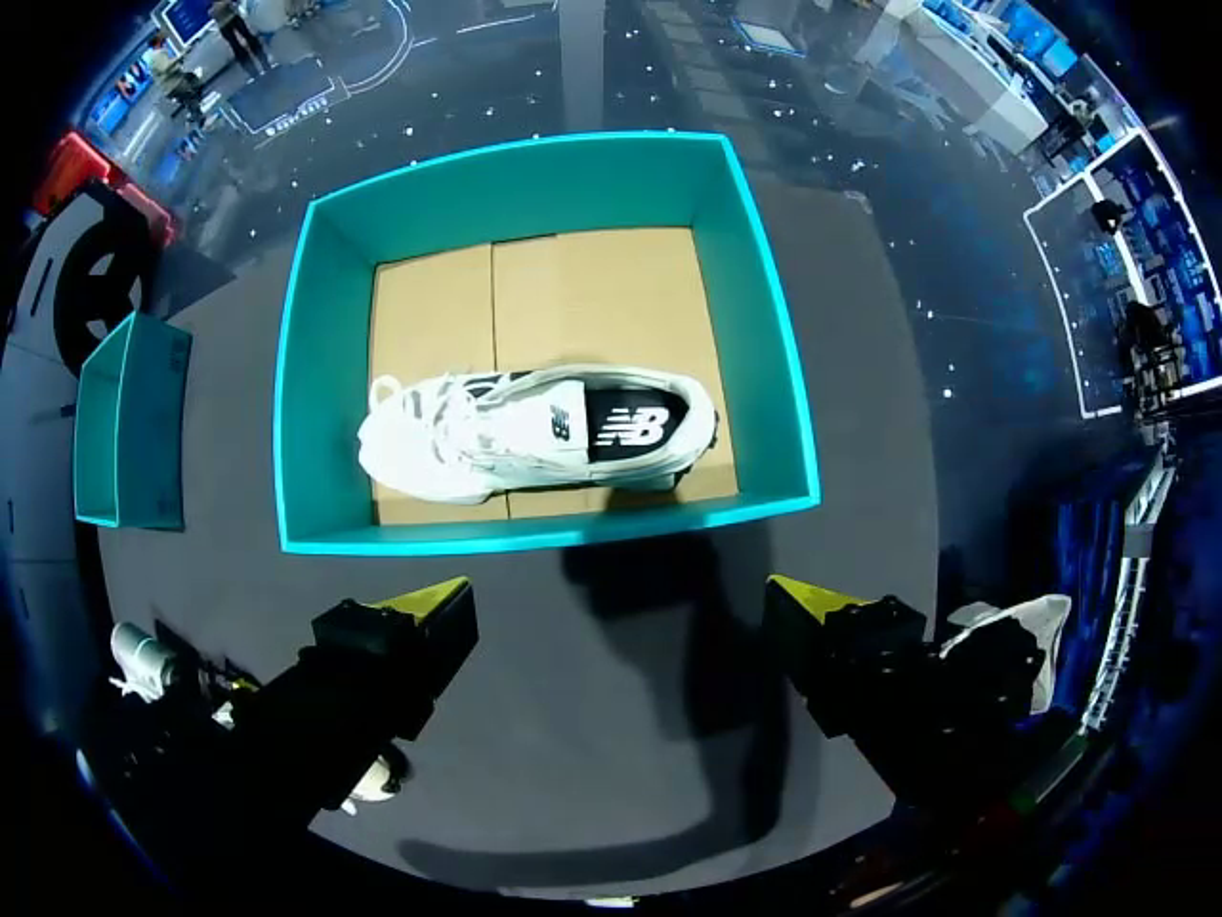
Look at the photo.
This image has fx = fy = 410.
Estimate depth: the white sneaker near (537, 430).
258 millimetres
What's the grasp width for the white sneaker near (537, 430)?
80 millimetres
